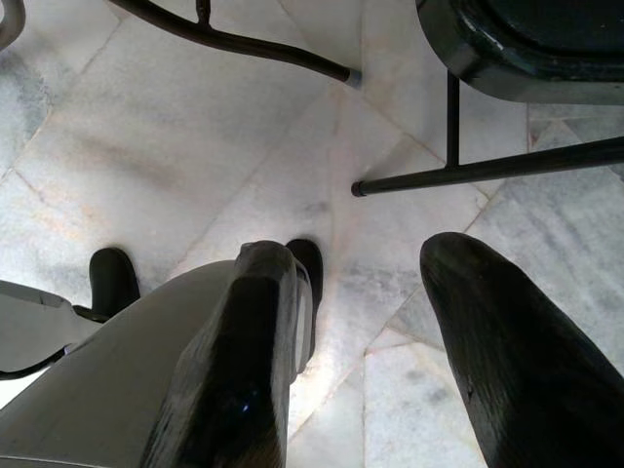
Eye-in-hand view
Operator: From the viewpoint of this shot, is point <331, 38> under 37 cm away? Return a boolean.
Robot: False
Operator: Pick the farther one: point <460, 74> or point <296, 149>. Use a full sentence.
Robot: Of the pair point <460, 74> and point <296, 149>, the one farther out is point <296, 149>.
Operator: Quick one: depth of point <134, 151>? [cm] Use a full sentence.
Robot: Point <134, 151> lies at roughly 62.9 cm from the camera.
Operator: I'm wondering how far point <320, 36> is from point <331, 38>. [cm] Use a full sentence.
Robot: As the crow flies, point <331, 38> to point <320, 36> is 1.7 cm.
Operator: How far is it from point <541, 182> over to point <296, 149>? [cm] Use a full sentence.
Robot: A string stretched from point <541, 182> to point <296, 149> would measure 39.6 cm.
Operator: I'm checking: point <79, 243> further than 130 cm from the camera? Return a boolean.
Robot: False
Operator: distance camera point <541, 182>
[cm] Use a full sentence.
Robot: The camera depth at point <541, 182> is 62.5 cm.
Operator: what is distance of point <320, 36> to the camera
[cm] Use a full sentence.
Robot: From the look of it, point <320, 36> is 61.5 cm from the camera.
